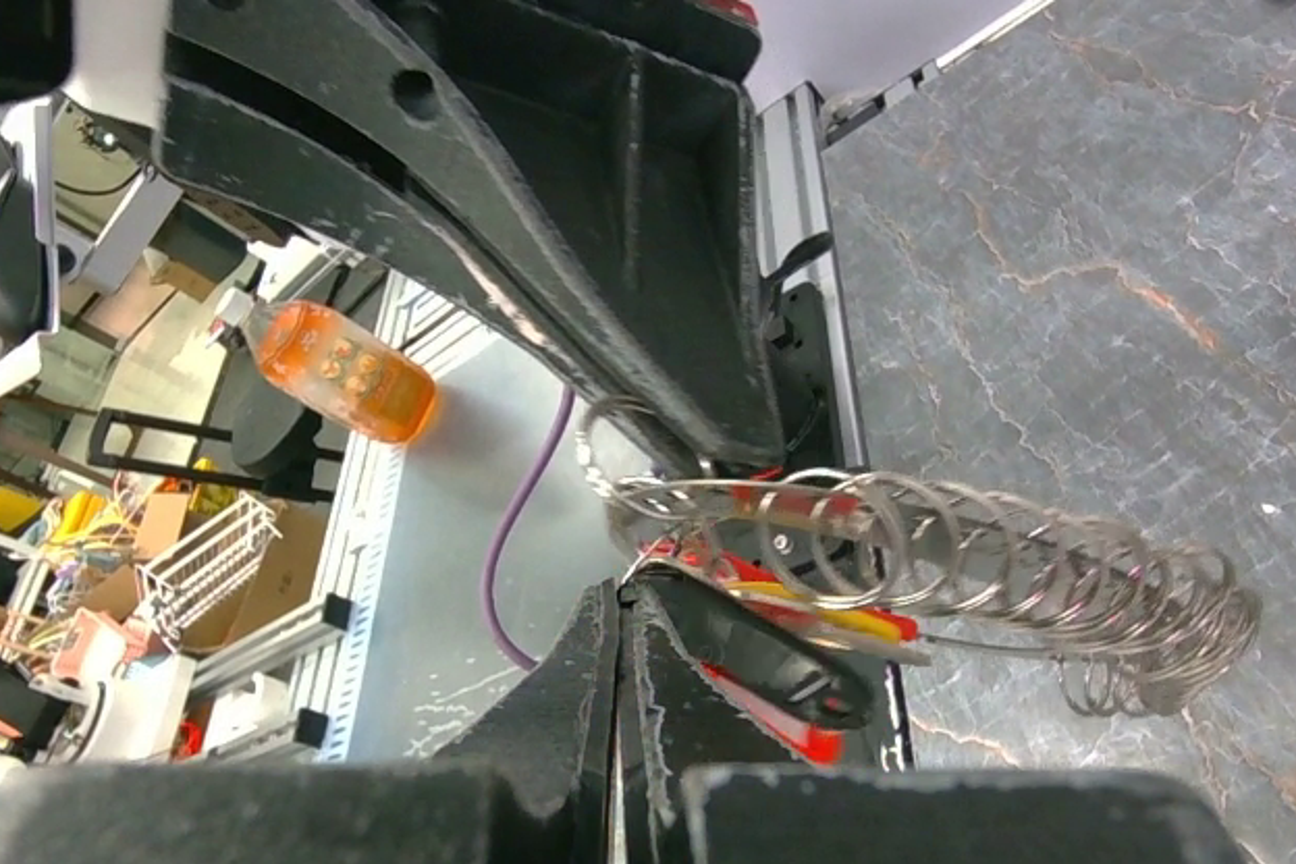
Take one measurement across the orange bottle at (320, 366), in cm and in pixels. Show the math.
Physical size ≈ 8.3 cm
Edges: (300, 399), (350, 320)
Size in pixels = √((350 - 300)² + (399 - 320)²) = 93 px
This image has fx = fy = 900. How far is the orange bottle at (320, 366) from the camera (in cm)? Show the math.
Depth = focal length × physical size / size in pixels = 900 × 8.3 / 93 = 80.3 cm
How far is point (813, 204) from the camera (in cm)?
61.0
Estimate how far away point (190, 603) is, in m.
2.658
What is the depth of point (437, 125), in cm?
14.2
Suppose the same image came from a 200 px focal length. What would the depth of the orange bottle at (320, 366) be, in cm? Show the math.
Depth = focal length × physical size / size in pixels = 200 × 8.3 / 93 = 17.8 cm
